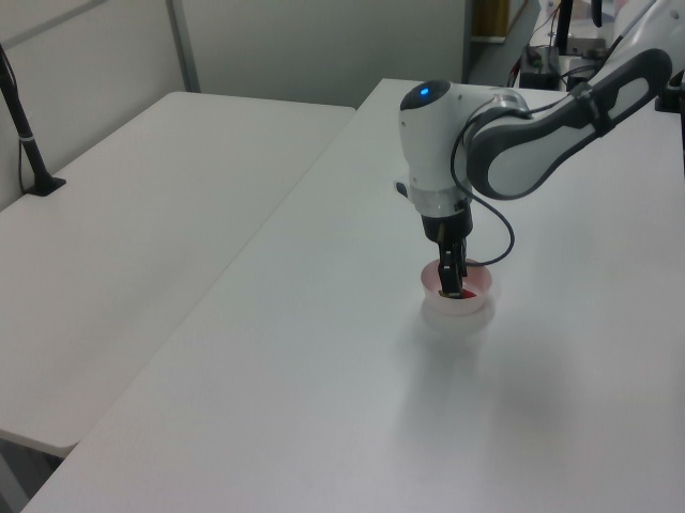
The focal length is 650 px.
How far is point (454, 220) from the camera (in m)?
0.942
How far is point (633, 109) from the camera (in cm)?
76.7
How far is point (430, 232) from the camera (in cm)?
96.7
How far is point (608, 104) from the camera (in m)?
0.757
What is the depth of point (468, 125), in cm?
86.1
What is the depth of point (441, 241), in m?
0.966
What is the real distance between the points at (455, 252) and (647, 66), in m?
0.362
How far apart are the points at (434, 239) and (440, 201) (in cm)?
8.0
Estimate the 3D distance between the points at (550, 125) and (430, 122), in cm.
15.2
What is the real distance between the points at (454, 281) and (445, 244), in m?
0.058
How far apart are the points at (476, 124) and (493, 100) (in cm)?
4.5
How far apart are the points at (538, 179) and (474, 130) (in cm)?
10.4
